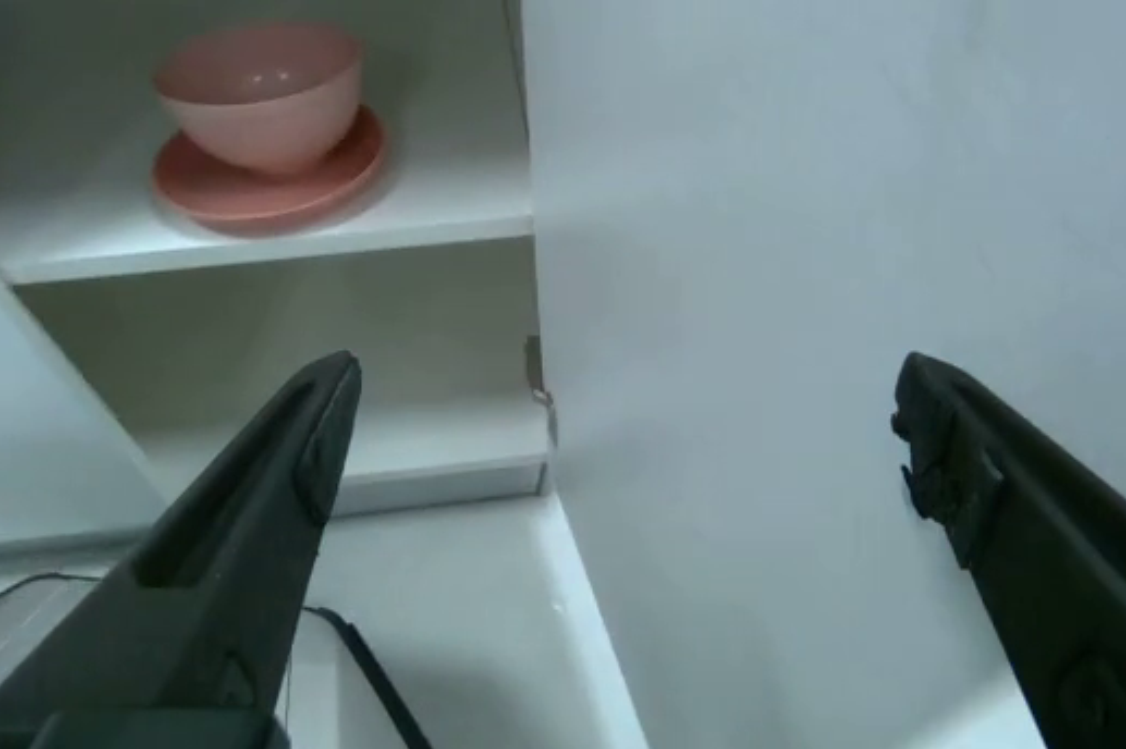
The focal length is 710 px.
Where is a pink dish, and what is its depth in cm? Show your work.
Position in the image: (242, 203)
Edge pixels: (157, 192), (381, 161)
Size in pixels = sqrt((381 - 157)^2 + (192 - 161)^2) = 226 px
True size ≈ 15.6 cm
Distance from the camera = focal length * true size / size in pixels = 710 * 15.6 / 226 = 49.0 cm
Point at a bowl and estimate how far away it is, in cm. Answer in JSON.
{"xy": [286, 123], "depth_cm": 47.4}
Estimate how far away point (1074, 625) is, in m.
0.080
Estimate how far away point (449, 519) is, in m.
0.791
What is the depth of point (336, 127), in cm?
49.9
